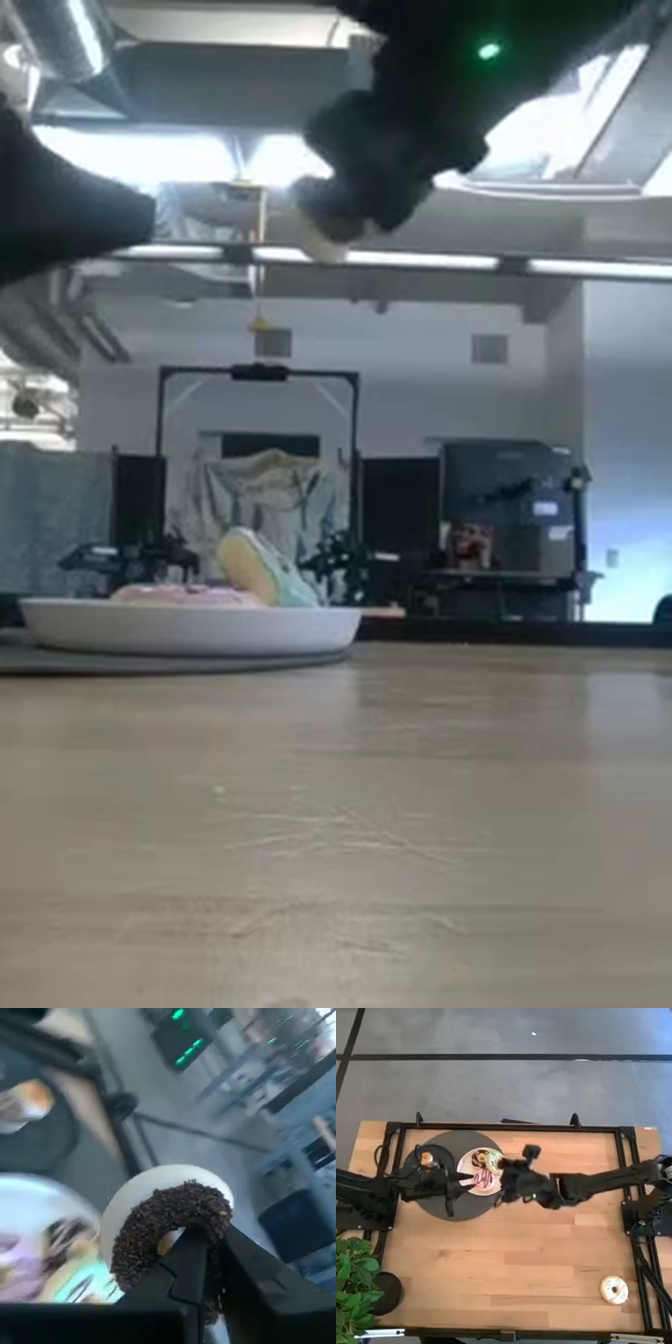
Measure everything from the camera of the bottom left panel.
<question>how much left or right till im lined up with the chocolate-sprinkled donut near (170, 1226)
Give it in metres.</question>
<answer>About 0.012 m to the left.</answer>
